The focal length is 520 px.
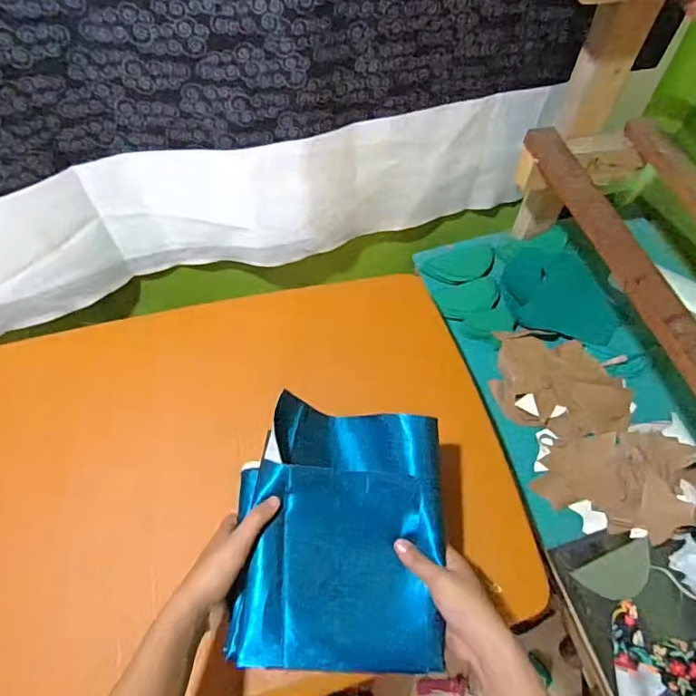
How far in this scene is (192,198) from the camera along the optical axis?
2.495 ft

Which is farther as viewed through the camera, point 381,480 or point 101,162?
point 101,162

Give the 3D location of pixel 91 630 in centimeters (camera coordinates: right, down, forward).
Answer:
(-35.1, 38.7, 71.9)

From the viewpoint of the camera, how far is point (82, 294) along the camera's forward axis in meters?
0.83

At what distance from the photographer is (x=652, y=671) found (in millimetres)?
596

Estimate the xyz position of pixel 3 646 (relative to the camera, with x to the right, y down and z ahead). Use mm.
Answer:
(-426, 369, 647)

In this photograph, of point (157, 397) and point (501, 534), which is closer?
point (501, 534)

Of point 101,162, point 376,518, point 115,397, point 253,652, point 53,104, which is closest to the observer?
point 253,652

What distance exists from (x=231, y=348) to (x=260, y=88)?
1.219ft

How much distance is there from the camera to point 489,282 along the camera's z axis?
2.809 ft

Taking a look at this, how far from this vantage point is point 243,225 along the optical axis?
81.6 cm

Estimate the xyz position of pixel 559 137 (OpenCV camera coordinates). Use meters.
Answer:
(0.279, -0.277, 0.690)

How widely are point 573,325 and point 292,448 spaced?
0.53m

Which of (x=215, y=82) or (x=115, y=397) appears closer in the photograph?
(x=215, y=82)

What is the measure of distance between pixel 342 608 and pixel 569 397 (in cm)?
46.5

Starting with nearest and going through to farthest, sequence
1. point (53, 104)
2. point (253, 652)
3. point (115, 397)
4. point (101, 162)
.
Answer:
point (253, 652), point (53, 104), point (101, 162), point (115, 397)

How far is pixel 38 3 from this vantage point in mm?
501

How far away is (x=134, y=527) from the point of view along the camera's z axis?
0.78 meters

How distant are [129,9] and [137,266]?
1.323 feet

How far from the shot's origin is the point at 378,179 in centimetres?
81.1

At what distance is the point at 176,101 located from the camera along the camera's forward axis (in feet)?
2.02

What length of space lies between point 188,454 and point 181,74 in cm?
52.7

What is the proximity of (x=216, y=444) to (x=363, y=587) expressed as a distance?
414 millimetres
